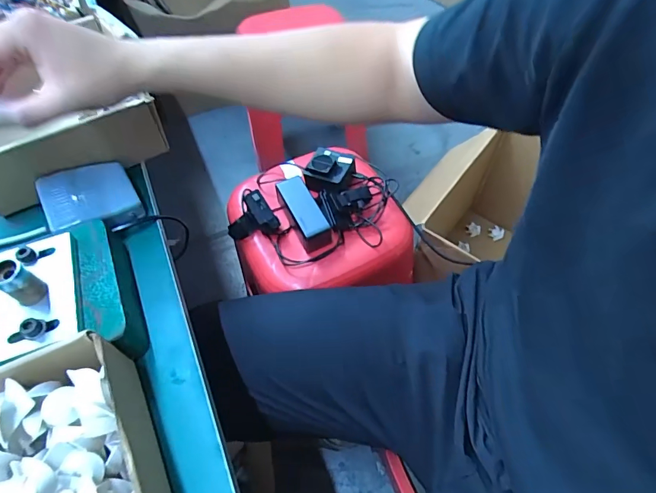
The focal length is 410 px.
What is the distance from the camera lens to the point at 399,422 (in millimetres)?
452

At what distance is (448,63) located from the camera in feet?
1.072

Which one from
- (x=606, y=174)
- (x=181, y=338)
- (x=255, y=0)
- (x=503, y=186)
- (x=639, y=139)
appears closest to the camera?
(x=639, y=139)

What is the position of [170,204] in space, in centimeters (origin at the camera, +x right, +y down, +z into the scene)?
(-46.1, -12.2, 119.1)

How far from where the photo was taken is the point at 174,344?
1.158 ft

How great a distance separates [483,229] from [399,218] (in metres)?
0.591

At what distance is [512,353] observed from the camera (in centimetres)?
37.2

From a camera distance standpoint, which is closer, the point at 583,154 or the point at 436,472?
the point at 583,154

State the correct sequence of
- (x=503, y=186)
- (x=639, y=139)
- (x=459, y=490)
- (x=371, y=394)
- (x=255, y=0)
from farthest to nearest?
(x=255, y=0) > (x=503, y=186) > (x=371, y=394) > (x=459, y=490) > (x=639, y=139)

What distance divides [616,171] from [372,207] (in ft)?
1.682

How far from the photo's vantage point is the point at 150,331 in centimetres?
35.9

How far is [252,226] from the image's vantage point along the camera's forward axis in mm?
721

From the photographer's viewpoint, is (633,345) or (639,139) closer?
(639,139)

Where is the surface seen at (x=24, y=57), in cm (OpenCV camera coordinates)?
(-23.5, -14.7, 31.6)

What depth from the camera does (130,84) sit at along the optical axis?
1.210 feet

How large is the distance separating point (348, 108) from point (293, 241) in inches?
13.08

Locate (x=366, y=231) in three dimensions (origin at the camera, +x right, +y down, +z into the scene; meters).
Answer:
(0.068, -0.026, 0.727)

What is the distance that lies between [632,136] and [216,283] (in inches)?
46.47

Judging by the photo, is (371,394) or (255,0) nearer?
(371,394)

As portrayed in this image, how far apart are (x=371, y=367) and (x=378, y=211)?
329 millimetres

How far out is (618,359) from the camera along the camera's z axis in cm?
25.3

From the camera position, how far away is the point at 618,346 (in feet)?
0.822

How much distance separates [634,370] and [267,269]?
56.1 centimetres
